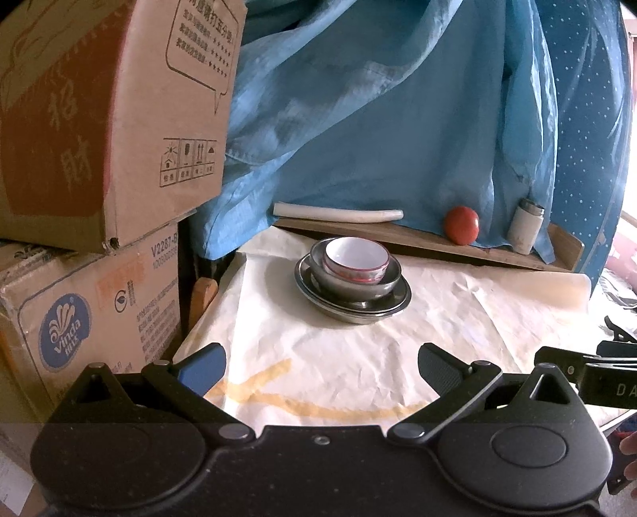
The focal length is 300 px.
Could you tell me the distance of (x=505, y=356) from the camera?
0.35 m

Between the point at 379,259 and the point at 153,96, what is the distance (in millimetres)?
336

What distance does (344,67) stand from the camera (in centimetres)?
26.7

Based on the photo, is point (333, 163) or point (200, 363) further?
point (333, 163)

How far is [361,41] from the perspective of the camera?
26.4 centimetres

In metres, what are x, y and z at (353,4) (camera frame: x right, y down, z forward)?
(0.030, -0.284, 0.244)

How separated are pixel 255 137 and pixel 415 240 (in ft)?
1.06

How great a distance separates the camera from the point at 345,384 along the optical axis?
280 mm

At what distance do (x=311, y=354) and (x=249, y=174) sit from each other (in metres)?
0.20

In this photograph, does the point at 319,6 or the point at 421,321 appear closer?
the point at 319,6

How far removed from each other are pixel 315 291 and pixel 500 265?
423mm

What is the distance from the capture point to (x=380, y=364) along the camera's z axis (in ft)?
1.03

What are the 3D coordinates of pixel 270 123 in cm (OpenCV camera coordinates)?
(-5.3, -13.1, 26.3)

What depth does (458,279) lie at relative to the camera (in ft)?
1.66

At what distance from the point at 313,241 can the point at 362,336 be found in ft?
0.65

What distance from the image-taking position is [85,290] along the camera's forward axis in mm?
127

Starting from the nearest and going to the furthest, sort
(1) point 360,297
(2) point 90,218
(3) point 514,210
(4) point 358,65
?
1. (2) point 90,218
2. (4) point 358,65
3. (1) point 360,297
4. (3) point 514,210

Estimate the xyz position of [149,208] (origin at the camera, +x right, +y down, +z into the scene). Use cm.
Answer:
(-9.0, -2.7, 13.4)

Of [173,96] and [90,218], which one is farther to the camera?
[173,96]

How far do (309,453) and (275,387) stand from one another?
0.22 meters

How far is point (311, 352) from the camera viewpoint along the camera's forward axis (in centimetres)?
31.1

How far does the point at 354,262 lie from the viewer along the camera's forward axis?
39.1 centimetres

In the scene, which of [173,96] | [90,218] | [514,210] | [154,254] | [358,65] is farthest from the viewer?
[514,210]
